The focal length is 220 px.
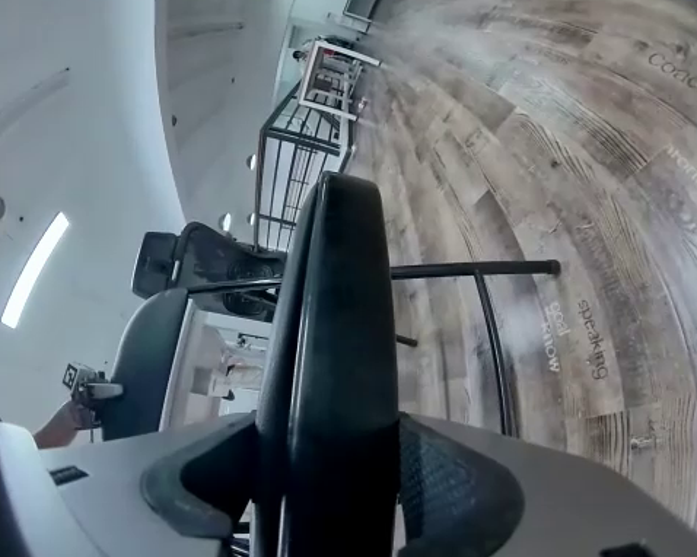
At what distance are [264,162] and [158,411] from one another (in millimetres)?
3136

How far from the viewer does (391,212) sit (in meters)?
1.042

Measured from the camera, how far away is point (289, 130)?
7.483 ft

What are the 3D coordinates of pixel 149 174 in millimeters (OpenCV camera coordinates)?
(-2664, -1522, 2208)

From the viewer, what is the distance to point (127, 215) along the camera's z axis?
2.664m

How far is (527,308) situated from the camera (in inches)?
14.03

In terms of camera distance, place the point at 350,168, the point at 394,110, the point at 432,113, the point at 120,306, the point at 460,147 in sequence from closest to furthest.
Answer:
the point at 460,147 < the point at 432,113 < the point at 394,110 < the point at 350,168 < the point at 120,306

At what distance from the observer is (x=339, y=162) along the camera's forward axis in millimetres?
2472

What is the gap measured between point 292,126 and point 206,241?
2.452m

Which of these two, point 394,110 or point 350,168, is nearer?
point 394,110

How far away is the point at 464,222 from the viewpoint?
57.1 centimetres

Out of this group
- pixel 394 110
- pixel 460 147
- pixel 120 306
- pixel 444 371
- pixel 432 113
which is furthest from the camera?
pixel 120 306

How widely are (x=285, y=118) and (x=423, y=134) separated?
2597 millimetres

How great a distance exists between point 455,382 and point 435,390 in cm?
7.7

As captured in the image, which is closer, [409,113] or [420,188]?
[420,188]

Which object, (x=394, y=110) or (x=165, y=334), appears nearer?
(x=165, y=334)

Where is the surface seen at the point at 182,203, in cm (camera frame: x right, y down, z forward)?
(-245.2, -119.8, 273.8)

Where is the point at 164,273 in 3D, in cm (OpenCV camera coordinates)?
(-83.4, -4.2, 80.8)

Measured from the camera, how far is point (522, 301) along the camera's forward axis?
36.9cm

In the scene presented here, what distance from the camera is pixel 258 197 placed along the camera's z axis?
114.60 inches

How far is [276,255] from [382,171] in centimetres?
80.9

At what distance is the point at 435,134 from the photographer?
78.2 centimetres

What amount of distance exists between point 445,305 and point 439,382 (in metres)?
0.212
